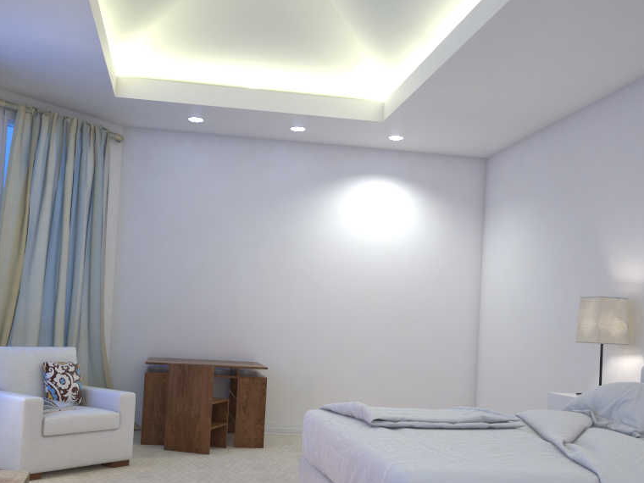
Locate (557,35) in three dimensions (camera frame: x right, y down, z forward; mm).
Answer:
(1218, -1066, 4073)

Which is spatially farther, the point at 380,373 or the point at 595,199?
the point at 380,373

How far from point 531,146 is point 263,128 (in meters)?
2.11

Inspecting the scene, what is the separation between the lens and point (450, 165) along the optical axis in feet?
22.2

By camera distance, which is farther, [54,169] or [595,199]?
[54,169]

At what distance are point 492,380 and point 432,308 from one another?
0.80 meters

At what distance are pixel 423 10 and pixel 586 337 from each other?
218 centimetres

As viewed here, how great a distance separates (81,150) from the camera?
5.79 meters

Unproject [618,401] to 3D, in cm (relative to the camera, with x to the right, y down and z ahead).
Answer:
(144, 78, 369)

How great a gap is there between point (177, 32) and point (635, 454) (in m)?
4.13

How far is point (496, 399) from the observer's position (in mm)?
6179

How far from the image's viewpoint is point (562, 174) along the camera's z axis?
5.48m

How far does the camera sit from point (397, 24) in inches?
196

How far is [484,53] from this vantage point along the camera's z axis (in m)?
4.37

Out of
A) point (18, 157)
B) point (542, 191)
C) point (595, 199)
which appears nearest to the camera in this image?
point (595, 199)

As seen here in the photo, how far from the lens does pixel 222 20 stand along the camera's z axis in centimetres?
530

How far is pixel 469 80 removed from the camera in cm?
483

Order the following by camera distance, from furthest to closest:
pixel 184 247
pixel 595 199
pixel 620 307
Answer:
1. pixel 184 247
2. pixel 595 199
3. pixel 620 307

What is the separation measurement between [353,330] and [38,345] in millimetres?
2590

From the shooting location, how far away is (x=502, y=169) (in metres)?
6.50

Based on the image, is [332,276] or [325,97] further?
[332,276]

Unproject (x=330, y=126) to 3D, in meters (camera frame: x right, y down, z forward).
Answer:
(0.06, -0.90, 6.01)

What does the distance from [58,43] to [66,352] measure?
1.89 m
